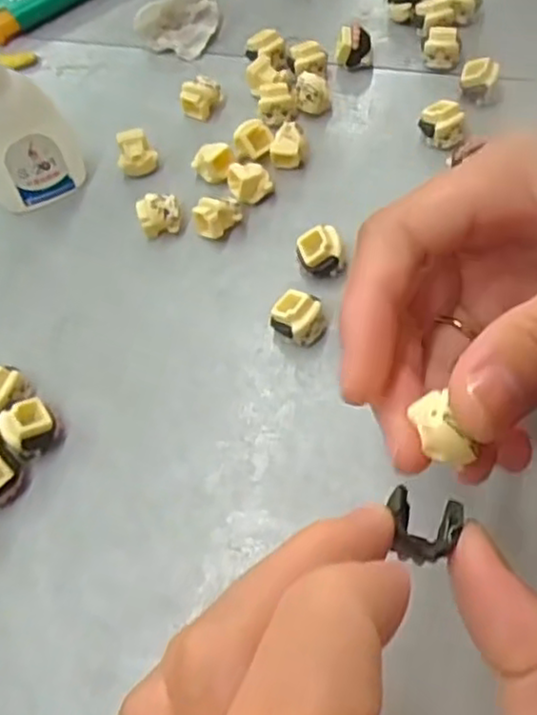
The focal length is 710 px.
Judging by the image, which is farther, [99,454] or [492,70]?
[492,70]

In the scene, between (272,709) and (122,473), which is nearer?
(272,709)

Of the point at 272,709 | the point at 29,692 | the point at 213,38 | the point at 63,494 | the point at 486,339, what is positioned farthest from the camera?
the point at 213,38

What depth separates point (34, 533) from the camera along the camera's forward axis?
0.703 feet

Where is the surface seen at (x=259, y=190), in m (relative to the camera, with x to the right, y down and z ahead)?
(-0.003, -0.061, 0.256)

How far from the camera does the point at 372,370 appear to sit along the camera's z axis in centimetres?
15.1

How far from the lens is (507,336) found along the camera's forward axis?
0.471 feet

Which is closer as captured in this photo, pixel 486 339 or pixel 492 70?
pixel 486 339

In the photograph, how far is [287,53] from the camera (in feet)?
0.934

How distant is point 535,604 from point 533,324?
5.4 cm

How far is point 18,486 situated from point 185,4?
0.210 m

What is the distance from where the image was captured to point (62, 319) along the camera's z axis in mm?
247

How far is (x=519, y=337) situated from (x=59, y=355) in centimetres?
15.5

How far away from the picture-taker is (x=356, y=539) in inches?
5.01

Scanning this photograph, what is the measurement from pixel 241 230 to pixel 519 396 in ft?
0.462

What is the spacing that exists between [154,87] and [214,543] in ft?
0.634

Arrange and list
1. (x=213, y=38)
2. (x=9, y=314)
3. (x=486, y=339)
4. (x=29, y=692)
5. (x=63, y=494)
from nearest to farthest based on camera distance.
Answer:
1. (x=486, y=339)
2. (x=29, y=692)
3. (x=63, y=494)
4. (x=9, y=314)
5. (x=213, y=38)

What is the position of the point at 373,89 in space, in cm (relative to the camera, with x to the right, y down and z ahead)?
(4.3, -10.9, 28.2)

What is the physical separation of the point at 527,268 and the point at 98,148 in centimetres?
17.7

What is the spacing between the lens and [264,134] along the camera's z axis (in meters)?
0.261

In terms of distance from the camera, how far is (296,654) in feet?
0.281

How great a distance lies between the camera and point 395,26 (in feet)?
0.965

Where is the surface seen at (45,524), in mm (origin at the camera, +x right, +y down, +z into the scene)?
(-65, 48, 215)
